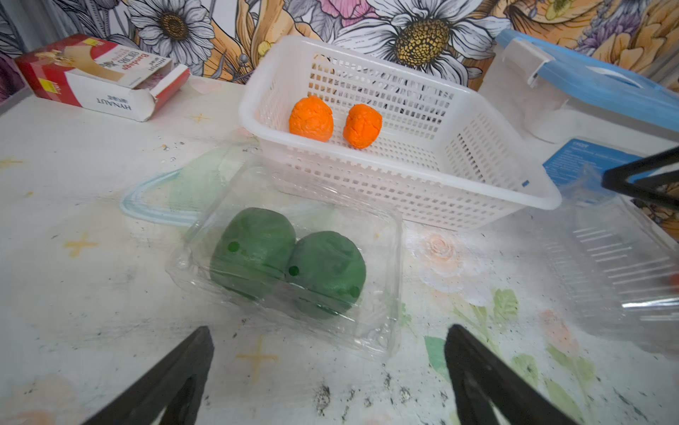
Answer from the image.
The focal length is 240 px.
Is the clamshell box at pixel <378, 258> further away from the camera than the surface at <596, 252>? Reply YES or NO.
NO
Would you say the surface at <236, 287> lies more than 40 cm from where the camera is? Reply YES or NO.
NO
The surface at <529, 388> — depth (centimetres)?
About 6.4 cm
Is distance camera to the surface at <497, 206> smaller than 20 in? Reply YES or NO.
YES
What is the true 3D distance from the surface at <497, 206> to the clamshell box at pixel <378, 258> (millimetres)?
About 139 mm
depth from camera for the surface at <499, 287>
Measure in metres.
About 0.287 m
